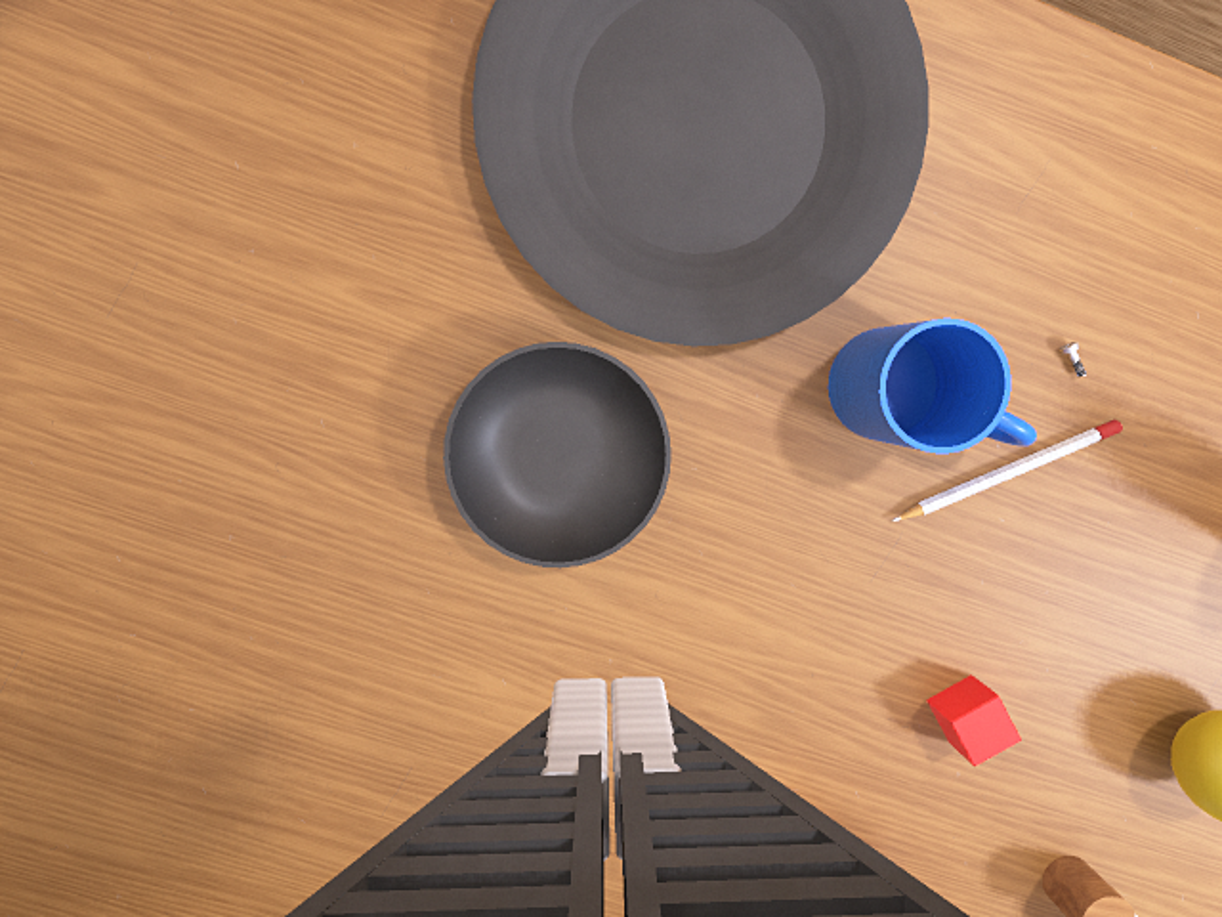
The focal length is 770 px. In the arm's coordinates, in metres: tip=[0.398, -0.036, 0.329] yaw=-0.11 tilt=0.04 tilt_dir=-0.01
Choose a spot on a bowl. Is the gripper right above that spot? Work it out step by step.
Bowl: at (556, 455)
Where the gripper would land: (581, 469)
Offset right in the image: about -0.014 m
Offset up in the image: about 0.009 m
Image right, in the arm's axes = (cos(yaw), sin(yaw)) = (cos(-0.11), sin(-0.11)) = (0.994, -0.110)
Image up, in the arm's axes = (-sin(yaw), cos(yaw)) = (0.110, 0.994)
Move = offset right * image right + offset up * image up = -0.014 * (0.994, -0.110) + 0.009 * (0.110, 0.994) = (-0.013, 0.010) m
New position = tip + move = (0.398, -0.036) + (-0.013, 0.010) = (0.385, -0.026) m
Length of the move = sqrt((-0.013)^2 + 0.010^2) = 0.016 m
Lined up (within 0.02 m)? 0.016 < 0.02, so yes
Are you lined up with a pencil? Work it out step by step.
Pencil: at (1012, 469)
Where the gripper would land: (581, 469)
Offset right in the image: about 0.255 m
Offset up in the image: about -0.007 m
Image right, in the arm's axes = (cos(yaw), sin(yaw)) = (cos(-0.11), sin(-0.11)) = (0.994, -0.110)
Image up, in the arm's axes = (-sin(yaw), cos(yaw)) = (0.110, 0.994)
Move = offset right * image right + offset up * image up = 0.255 * (0.994, -0.110) + (-0.007) * (0.110, 0.994) = (0.253, -0.035) m
New position = tip + move = (0.398, -0.036) + (0.253, -0.035) = (0.651, -0.071) m
Length of the move = sqrt(0.253^2 + (-0.035)^2) = 0.255 m
Lined up (within 0.02 m)? 0.255 >= 0.02, so no
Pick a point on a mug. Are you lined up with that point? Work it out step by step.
Mug: at (927, 386)
Where the gripper would land: (581, 469)
Offset right in the image: about 0.205 m
Offset up in the image: about 0.043 m
Image right, in the arm's axes = (cos(yaw), sin(yaw)) = (cos(-0.11), sin(-0.11)) = (0.994, -0.110)
Image up, in the arm's axes = (-sin(yaw), cos(yaw)) = (0.110, 0.994)
Move = offset right * image right + offset up * image up = 0.205 * (0.994, -0.110) + 0.043 * (0.110, 0.994) = (0.208, 0.020) m
New position = tip + move = (0.398, -0.036) + (0.208, 0.020) = (0.606, -0.016) m
Length of the move = sqrt(0.208^2 + 0.020^2) = 0.209 m
Lined up (within 0.02 m)? 0.209 >= 0.02, so no
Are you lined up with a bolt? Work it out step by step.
Bolt: at (1074, 358)
Where the gripper would land: (581, 469)
Offset right in the image: about 0.290 m
Offset up in the image: about 0.057 m
Image right, in the arm's axes = (cos(yaw), sin(yaw)) = (cos(-0.11), sin(-0.11)) = (0.994, -0.110)
Image up, in the arm's axes = (-sin(yaw), cos(yaw)) = (0.110, 0.994)
Move = offset right * image right + offset up * image up = 0.290 * (0.994, -0.110) + 0.057 * (0.110, 0.994) = (0.295, 0.025) m
New position = tip + move = (0.398, -0.036) + (0.295, 0.025) = (0.693, -0.011) m
Length of the move = sqrt(0.295^2 + 0.025^2) = 0.296 m
Lined up (within 0.02 m)? 0.296 >= 0.02, so no
